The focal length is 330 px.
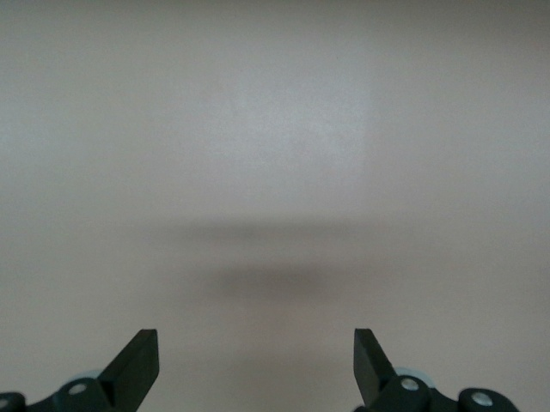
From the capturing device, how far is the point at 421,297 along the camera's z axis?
51.3cm

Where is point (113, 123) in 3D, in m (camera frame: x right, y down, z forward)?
(-0.243, -0.128, 0.488)

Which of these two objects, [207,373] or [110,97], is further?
[207,373]

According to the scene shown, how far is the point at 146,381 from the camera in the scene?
138 mm

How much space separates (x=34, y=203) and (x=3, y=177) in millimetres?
59

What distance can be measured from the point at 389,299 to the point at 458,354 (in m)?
0.144

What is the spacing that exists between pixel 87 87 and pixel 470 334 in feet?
2.276

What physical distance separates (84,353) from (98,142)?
1.100 feet

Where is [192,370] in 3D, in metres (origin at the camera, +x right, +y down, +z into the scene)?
(-0.136, 0.258, 0.531)

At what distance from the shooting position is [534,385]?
0.527 meters

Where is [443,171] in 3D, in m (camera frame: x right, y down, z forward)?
(0.246, -0.057, 0.491)

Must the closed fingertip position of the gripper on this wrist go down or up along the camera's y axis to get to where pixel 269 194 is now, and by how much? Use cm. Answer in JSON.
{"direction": "up", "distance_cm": 8.5}

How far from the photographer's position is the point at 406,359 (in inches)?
20.65

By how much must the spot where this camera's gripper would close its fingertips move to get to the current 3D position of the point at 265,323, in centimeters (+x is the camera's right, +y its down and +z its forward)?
(-0.9, 11.6, 35.7)

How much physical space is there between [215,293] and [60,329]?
0.257 metres

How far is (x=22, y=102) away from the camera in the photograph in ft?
1.596

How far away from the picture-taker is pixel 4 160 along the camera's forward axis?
0.497 m

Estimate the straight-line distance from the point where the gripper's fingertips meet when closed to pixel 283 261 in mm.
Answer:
346

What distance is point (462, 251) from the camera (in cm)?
50.5

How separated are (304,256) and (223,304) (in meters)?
0.148

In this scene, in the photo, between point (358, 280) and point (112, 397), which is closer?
point (112, 397)

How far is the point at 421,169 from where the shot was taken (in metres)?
0.491

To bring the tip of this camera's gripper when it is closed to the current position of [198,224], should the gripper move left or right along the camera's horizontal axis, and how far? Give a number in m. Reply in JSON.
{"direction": "left", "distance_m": 0.109}

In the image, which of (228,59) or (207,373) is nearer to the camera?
(228,59)

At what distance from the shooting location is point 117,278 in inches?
20.30
